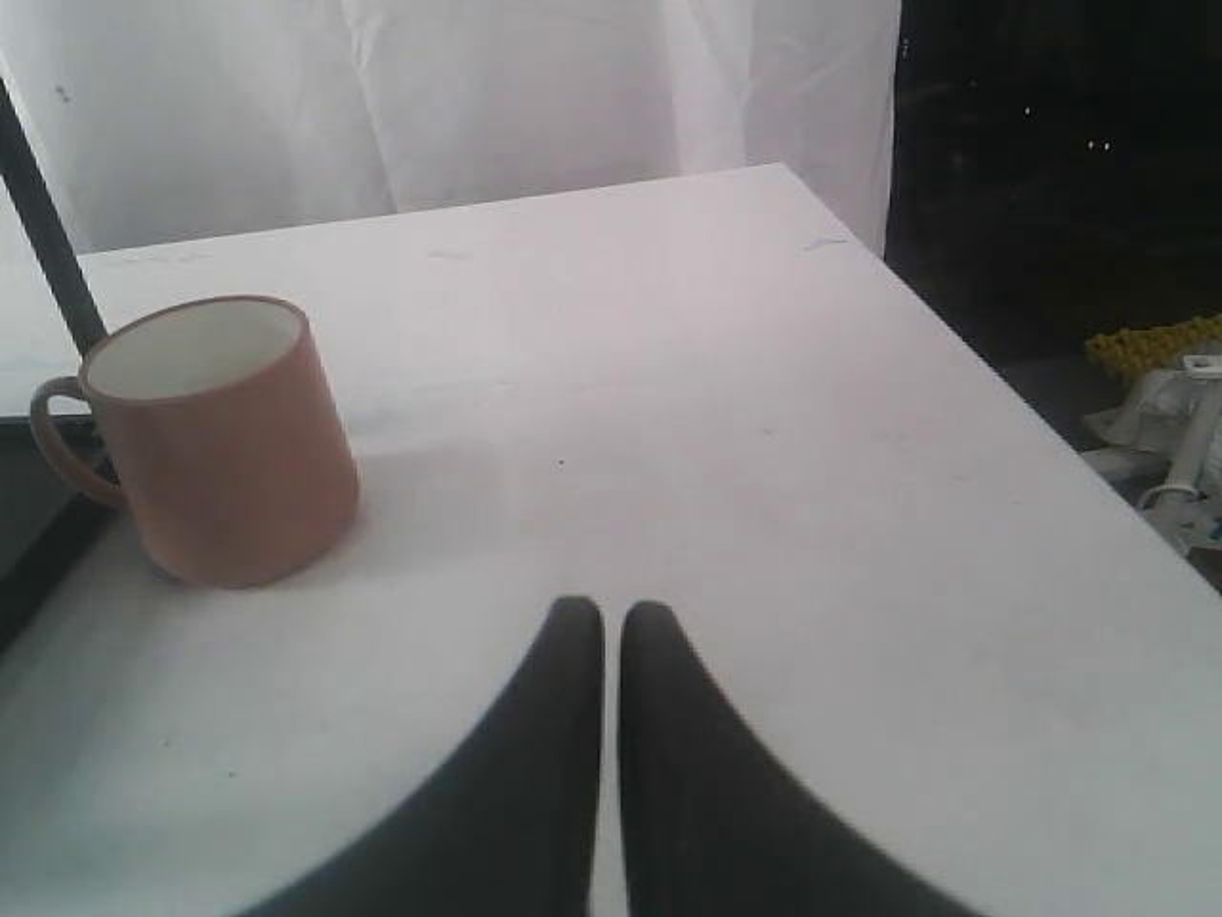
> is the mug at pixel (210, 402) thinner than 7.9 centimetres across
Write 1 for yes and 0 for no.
0
